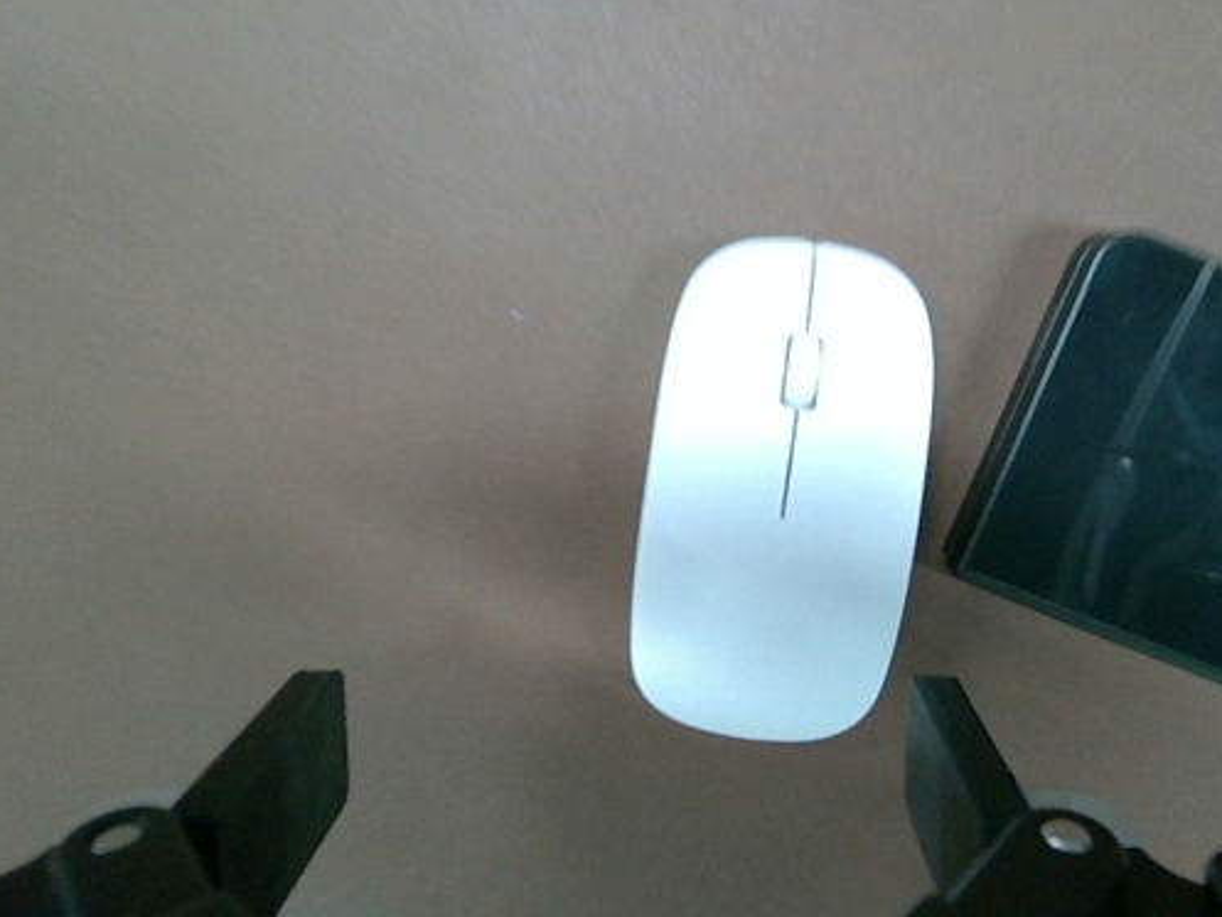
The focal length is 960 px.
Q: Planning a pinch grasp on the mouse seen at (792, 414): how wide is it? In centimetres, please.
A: 5.7 centimeters.
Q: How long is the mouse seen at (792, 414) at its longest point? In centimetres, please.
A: 11.0 centimeters.
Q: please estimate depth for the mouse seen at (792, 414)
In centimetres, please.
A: 19.8 centimeters.
